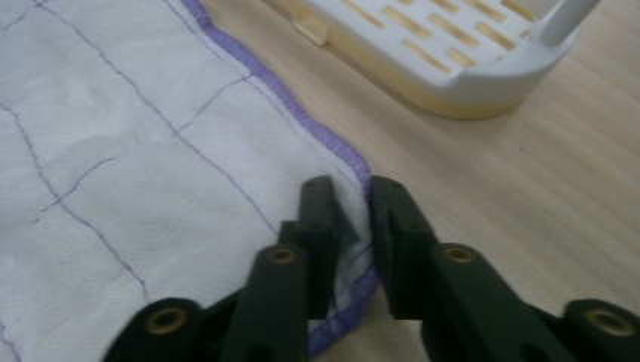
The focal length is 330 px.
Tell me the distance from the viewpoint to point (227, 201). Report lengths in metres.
It's about 0.096 m away.
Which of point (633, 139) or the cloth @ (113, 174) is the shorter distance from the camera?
It's the cloth @ (113, 174).
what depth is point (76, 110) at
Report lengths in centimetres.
Maybe 11.6 cm.
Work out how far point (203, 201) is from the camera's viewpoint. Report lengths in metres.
It's roughly 0.096 m from the lens.
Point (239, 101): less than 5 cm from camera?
nope
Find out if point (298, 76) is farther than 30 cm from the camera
nope
